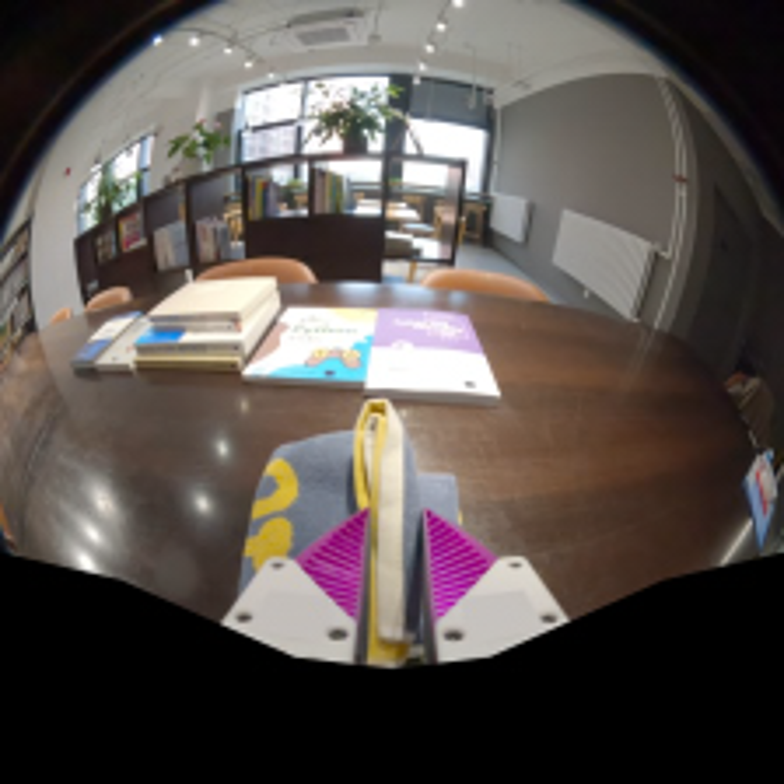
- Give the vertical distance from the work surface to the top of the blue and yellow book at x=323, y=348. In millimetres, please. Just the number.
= 17
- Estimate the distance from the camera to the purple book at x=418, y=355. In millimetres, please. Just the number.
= 474
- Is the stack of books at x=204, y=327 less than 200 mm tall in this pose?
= yes
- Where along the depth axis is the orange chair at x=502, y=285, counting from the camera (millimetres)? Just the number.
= 812
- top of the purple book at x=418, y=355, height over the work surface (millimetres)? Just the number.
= 19
